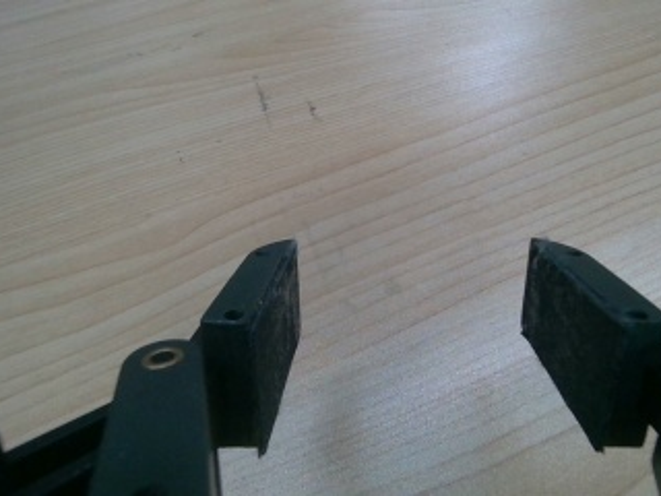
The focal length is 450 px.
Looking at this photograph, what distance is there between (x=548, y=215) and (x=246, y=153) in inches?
5.05

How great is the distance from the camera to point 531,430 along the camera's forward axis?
12.3 cm

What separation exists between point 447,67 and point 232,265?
141mm

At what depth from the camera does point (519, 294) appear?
146 mm

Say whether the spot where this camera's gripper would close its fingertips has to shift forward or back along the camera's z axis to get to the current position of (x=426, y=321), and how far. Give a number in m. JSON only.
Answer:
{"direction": "forward", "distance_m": 0.034}

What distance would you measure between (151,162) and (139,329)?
8.3 centimetres

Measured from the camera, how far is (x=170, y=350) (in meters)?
0.070

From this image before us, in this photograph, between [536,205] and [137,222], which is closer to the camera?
[536,205]

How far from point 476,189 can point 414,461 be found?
4.03 inches

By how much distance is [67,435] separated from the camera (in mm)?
64

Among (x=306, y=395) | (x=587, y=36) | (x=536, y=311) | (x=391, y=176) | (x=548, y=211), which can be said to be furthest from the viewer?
(x=587, y=36)

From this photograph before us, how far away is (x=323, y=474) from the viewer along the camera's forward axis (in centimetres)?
12.7

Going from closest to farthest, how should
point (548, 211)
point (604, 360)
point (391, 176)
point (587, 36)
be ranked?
point (604, 360) < point (548, 211) < point (391, 176) < point (587, 36)

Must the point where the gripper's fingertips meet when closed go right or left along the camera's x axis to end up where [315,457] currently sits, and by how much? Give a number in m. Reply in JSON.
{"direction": "left", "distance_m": 0.023}

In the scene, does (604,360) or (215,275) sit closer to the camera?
(604,360)

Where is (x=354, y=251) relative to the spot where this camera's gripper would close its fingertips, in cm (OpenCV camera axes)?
(-1.0, -0.6, 5.3)

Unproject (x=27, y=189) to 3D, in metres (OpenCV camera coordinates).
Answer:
(-0.134, -0.026, 0.210)

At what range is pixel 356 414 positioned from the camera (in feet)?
0.440

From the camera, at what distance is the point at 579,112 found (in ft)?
0.613

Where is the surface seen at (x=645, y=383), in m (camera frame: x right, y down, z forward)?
(0.049, 0.021, 0.066)

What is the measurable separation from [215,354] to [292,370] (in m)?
0.076

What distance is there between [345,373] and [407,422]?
0.95 inches

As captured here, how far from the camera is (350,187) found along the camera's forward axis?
18.3 centimetres

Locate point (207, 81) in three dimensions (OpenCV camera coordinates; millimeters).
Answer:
(-63, -85, 235)

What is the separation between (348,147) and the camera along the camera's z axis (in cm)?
19.5

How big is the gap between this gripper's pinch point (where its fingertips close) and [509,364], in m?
0.051
